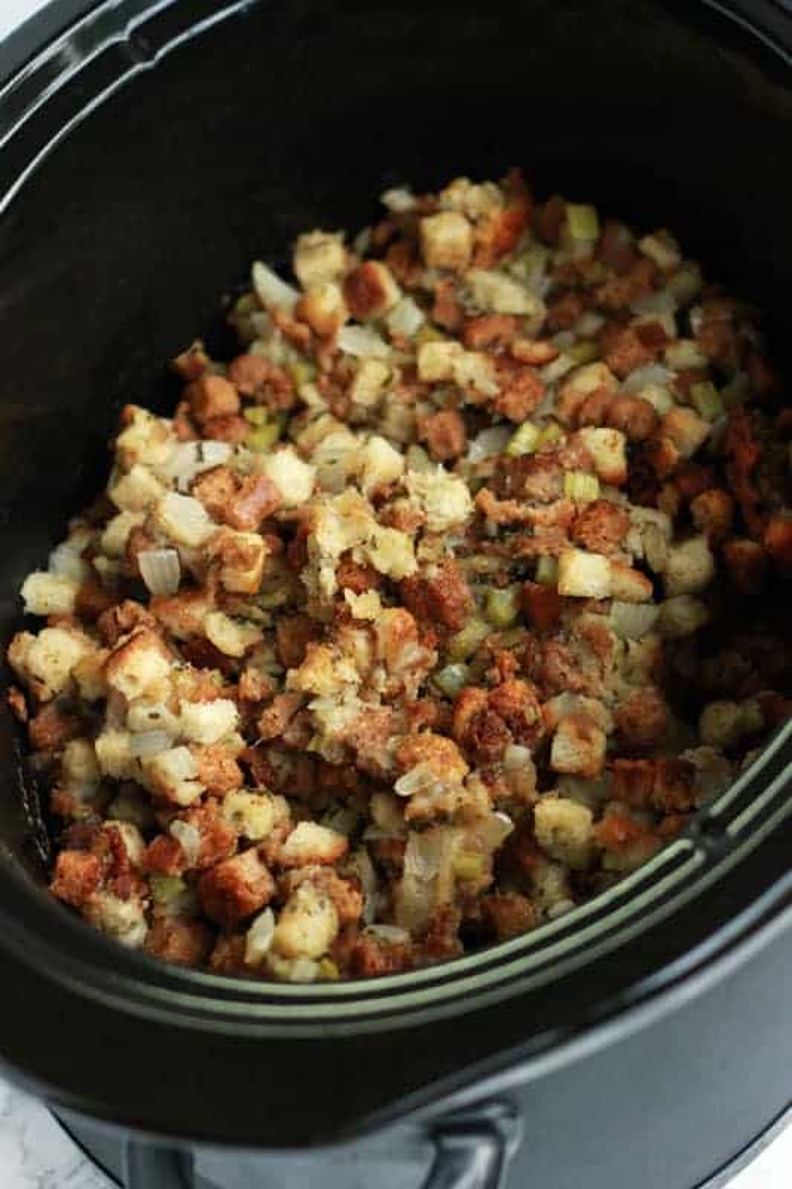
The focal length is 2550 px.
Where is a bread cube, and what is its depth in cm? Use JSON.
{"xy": [137, 663], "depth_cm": 62.6}
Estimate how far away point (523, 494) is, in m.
0.658
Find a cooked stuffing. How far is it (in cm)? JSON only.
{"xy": [418, 593], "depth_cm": 63.7}
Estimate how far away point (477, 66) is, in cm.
70.8
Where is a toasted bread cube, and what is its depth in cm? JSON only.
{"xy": [235, 889], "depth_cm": 60.4}
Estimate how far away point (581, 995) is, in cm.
50.7
